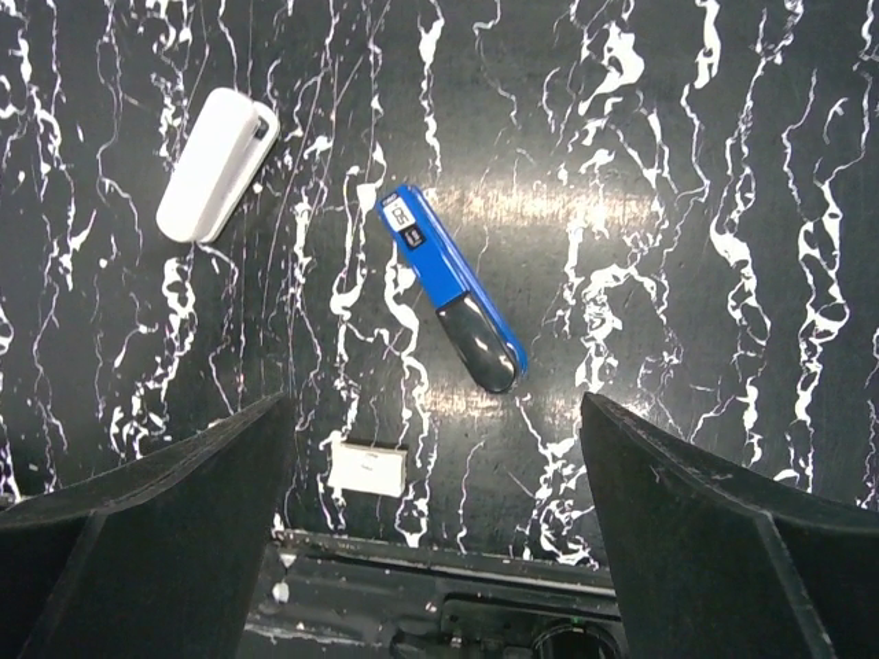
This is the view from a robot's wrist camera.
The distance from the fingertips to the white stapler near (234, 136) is 0.27 m.
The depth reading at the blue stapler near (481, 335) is 0.32 m.
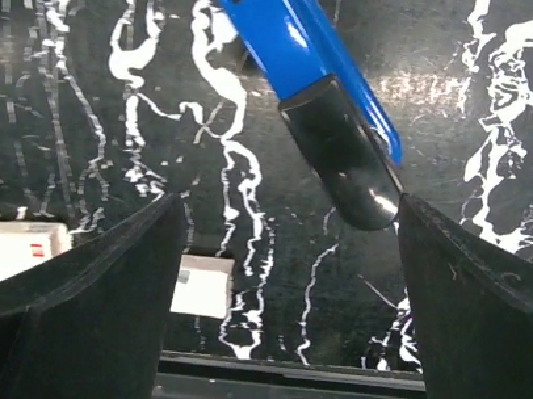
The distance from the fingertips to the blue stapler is 0.05 m.
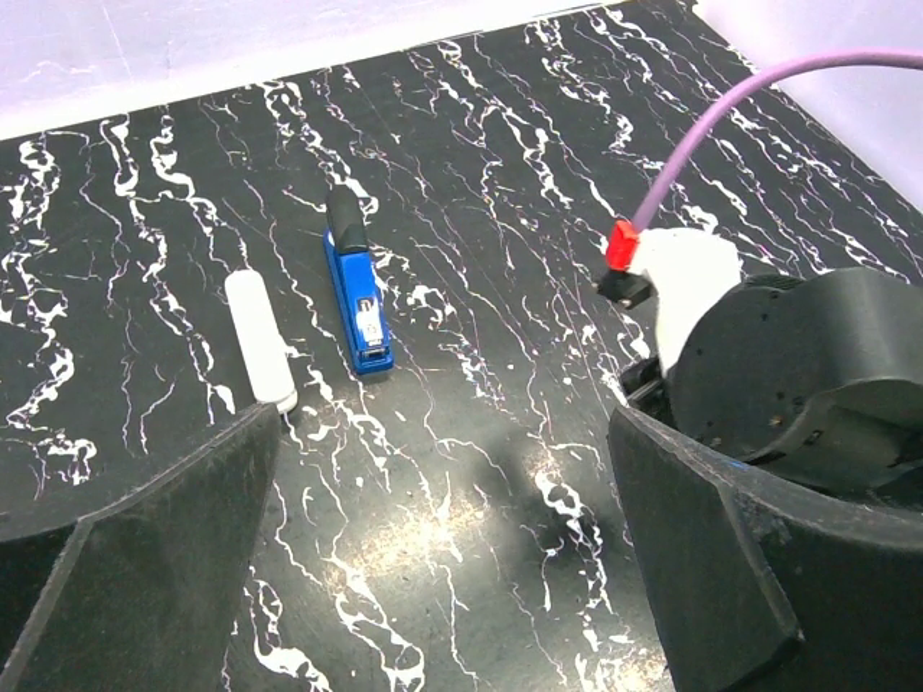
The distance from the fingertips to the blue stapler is 0.31 m.
